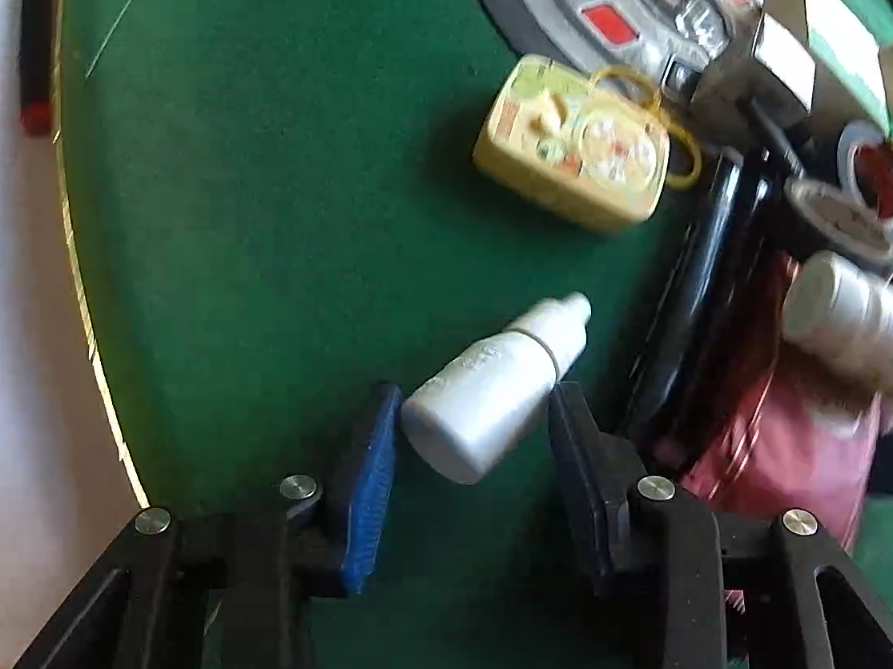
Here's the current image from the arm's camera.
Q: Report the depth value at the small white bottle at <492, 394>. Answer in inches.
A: It's roughly 4.0 in from the lens.
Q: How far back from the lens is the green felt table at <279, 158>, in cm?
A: Approximately 14.9 cm.
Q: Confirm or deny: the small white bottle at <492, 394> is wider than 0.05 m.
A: No
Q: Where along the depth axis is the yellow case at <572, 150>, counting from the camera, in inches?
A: Roughly 6.0 in.
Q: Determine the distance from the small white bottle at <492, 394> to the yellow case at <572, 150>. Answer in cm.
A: I'd say 8.7 cm.
